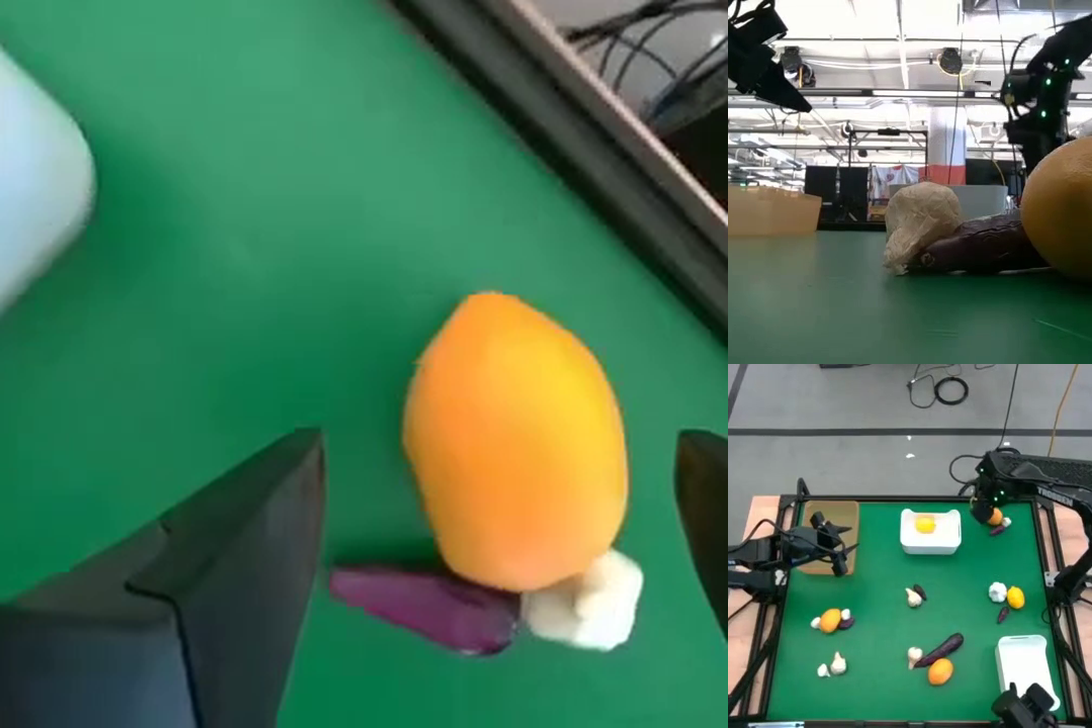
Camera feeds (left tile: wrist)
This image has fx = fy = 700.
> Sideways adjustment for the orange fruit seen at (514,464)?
The left-right offset of the orange fruit seen at (514,464) with respect to the end effector is 0.007 meters to the right.
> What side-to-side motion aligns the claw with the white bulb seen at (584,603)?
The TCP must translate sideways to align with the white bulb seen at (584,603), by 0.027 meters to the right.
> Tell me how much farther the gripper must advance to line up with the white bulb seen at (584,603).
The approach depth from the fingertips to the white bulb seen at (584,603) is about 0.049 meters.
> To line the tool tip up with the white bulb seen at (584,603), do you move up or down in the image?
In the wrist camera image, pointing straight at the white bulb seen at (584,603) requires the gripper to move down.
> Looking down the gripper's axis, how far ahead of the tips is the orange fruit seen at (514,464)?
In the pointing direction, the distance still to close between the jaws and the orange fruit seen at (514,464) is 0.043 meters.
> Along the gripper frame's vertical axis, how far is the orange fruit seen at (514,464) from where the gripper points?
For the arm to point straight at the orange fruit seen at (514,464), its up/down shift in the gripper's own frame is 0.026 meters down.
